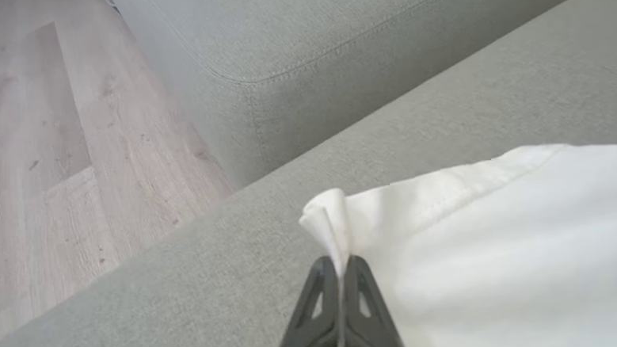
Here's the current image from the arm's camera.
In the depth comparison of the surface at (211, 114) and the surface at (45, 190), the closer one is the surface at (211, 114).
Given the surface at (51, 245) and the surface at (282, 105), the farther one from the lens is the surface at (51, 245).
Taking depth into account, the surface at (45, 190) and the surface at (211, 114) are 71.6 cm apart.
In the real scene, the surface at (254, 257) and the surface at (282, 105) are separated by 25.1 cm, point to point.
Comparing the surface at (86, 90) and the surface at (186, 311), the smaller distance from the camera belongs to the surface at (186, 311).
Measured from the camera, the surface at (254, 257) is 22.5 cm away.
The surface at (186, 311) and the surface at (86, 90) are 130.2 cm apart.
